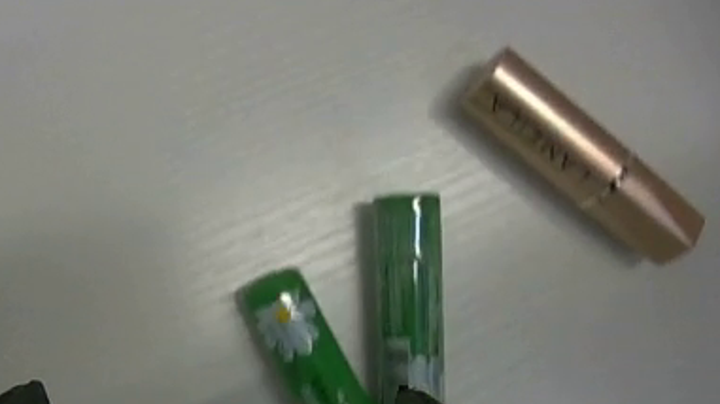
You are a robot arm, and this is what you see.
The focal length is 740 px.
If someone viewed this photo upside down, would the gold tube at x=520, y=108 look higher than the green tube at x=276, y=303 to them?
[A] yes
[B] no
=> B
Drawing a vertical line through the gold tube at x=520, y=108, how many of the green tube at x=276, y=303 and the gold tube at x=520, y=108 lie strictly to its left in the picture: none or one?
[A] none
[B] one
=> B
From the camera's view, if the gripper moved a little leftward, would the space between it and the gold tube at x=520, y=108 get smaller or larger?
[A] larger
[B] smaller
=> A
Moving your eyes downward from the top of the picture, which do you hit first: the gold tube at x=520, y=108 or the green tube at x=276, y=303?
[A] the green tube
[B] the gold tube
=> B
